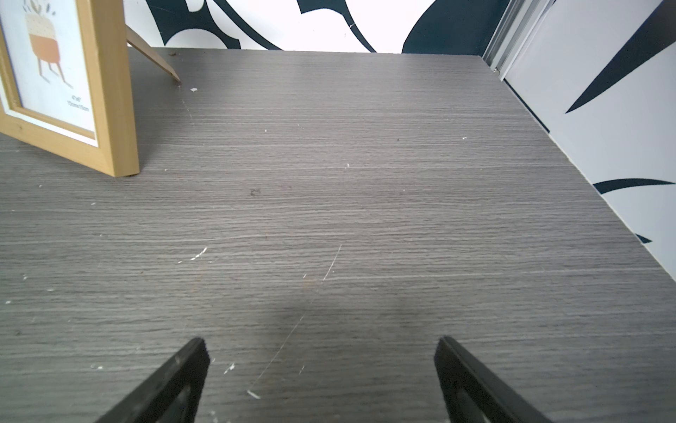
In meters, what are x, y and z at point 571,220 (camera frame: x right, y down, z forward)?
(0.196, 0.005, 0.189)

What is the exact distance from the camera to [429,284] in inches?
5.99

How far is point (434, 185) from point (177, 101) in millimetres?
274

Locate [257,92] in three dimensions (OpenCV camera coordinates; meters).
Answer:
(-0.081, -0.132, 0.278)

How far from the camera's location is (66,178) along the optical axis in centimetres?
19.2

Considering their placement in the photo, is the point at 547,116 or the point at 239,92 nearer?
the point at 239,92

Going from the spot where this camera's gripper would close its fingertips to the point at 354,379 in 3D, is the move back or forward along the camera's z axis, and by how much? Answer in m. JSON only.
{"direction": "forward", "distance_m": 0.026}

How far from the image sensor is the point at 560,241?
176 mm

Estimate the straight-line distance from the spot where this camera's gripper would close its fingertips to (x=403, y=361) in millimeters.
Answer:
56

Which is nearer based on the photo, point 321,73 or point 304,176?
point 304,176

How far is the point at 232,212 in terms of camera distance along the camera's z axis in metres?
0.178

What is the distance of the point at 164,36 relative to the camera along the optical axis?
34.5 centimetres

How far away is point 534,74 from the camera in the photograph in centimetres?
32.2

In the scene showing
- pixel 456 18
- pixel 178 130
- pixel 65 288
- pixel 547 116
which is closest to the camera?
pixel 65 288

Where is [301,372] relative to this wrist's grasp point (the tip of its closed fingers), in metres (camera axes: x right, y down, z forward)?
(-0.014, 0.026, 0.027)

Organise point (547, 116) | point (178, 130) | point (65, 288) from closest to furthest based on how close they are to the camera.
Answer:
point (65, 288)
point (178, 130)
point (547, 116)

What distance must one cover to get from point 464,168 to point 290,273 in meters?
0.180

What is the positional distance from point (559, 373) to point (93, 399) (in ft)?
0.783

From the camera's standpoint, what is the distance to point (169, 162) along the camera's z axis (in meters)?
0.203

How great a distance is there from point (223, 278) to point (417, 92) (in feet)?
0.959

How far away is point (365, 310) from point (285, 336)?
0.157 ft

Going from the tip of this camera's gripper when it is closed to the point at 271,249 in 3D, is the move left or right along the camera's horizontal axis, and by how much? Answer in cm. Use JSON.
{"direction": "left", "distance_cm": 3.8}

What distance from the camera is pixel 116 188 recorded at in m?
0.187

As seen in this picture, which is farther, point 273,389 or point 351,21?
point 351,21

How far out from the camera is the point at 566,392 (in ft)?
0.401

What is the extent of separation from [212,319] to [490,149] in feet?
0.904

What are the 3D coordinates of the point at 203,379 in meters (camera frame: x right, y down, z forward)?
(-0.048, 0.060, 0.091)
